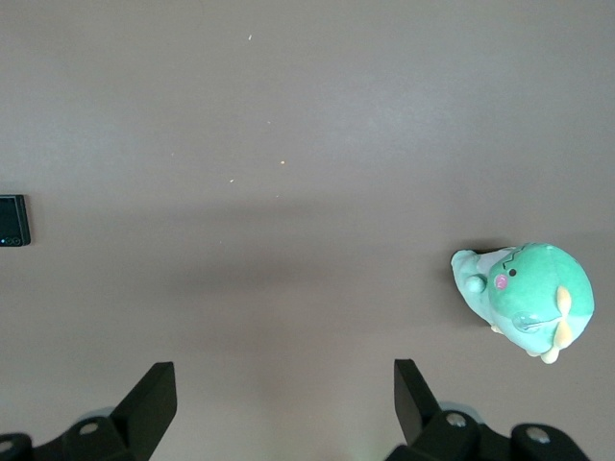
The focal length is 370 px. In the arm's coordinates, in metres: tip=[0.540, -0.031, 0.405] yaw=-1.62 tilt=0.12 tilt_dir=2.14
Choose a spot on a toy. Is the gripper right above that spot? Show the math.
Toy: at (530, 288)
Going straight down, the gripper lands at: (326, 221)
Error right in the picture ≈ 0.226 m
Error up in the picture ≈ -0.046 m
Picture right, in the arm's axes = (cos(yaw), sin(yaw)) = (cos(-1.62), sin(-1.62)) = (-0.049, -0.999)
Picture up, in the arm's axes = (-sin(yaw), cos(yaw)) = (0.999, -0.049)
Move = error right · picture right + error up · picture up = 0.226 · (-0.049, -0.999) + (-0.046) · (0.999, -0.049) = (-0.057, -0.224) m
Target = tip + move = (0.540, -0.031) + (-0.057, -0.224) = (0.483, -0.255) m
Distance to move = √((-0.057)² + (-0.224)²) = 0.231 m
Lined up (within 0.02 m)? 0.231 ≥ 0.02, so no
